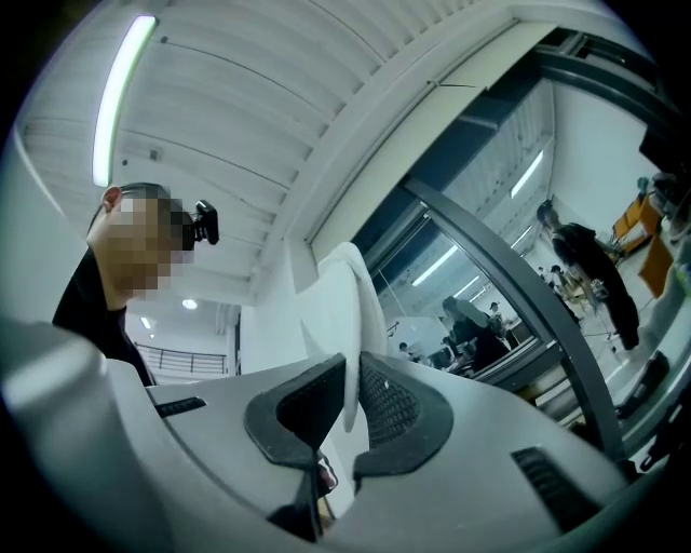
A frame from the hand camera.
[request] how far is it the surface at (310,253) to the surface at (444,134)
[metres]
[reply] Looks like 1.292 m.
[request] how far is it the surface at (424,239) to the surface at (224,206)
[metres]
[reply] Looks like 1.684 m.
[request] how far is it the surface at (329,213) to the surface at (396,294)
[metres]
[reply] Looks like 0.888 m.
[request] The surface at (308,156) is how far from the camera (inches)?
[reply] I'd say 47.9 in.
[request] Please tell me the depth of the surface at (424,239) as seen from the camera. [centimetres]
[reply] I'd estimate 78.8 cm.
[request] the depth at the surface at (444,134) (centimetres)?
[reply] 66.5 cm or so.
